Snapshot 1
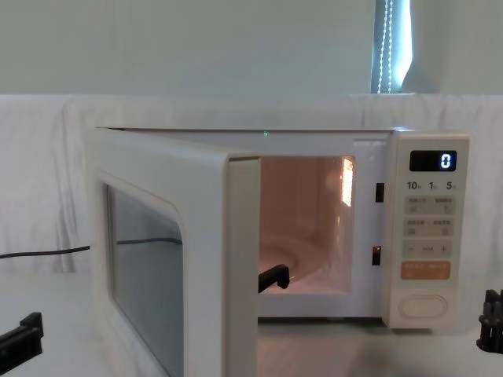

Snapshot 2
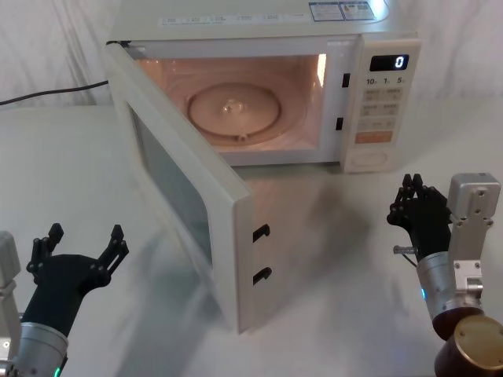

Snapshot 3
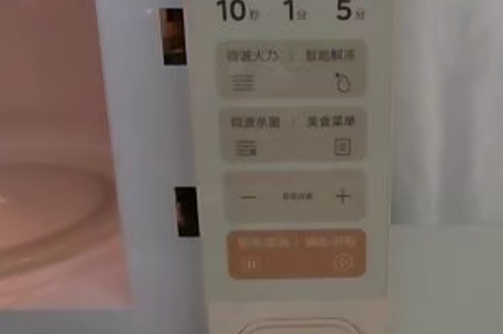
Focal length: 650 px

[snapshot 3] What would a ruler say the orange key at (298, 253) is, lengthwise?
Probably 0.058 m.
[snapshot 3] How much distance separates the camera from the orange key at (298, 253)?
Around 0.278 m.
